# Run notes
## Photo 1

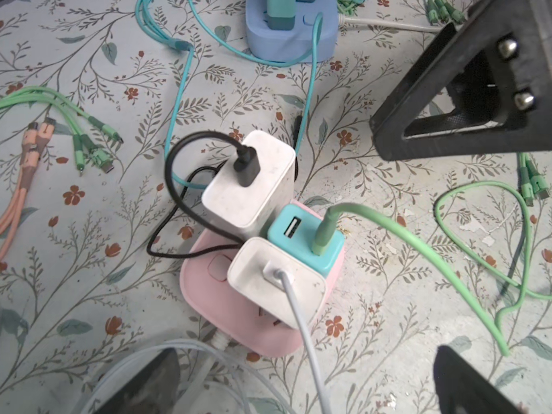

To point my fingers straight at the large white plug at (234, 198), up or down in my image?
Shift up.
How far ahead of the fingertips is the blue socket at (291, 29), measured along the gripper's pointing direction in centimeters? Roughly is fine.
I'd say 26 centimetres.
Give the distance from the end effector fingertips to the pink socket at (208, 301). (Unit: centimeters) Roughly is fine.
About 13 centimetres straight-line.
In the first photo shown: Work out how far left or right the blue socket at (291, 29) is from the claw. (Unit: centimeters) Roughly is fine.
Best guess: 1 centimetre left.
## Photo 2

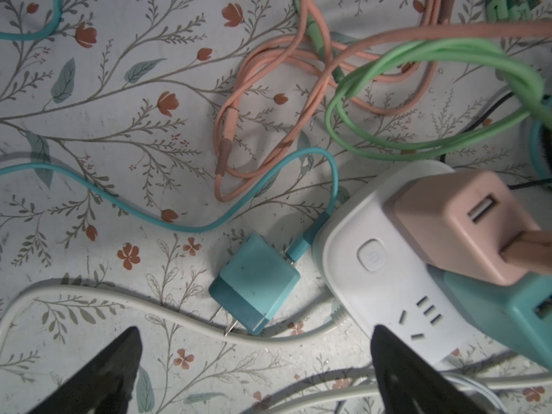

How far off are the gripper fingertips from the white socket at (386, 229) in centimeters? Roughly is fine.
The gap is 10 centimetres.
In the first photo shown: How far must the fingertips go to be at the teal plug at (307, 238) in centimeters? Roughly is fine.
approx 7 centimetres
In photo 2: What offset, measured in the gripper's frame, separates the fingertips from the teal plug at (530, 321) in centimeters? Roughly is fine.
It needs 11 centimetres right, 1 centimetre up and 0 centimetres back.
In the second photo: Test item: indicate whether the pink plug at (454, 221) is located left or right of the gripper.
Should be right.
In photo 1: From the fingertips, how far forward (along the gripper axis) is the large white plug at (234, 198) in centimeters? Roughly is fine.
The large white plug at (234, 198): 7 centimetres.
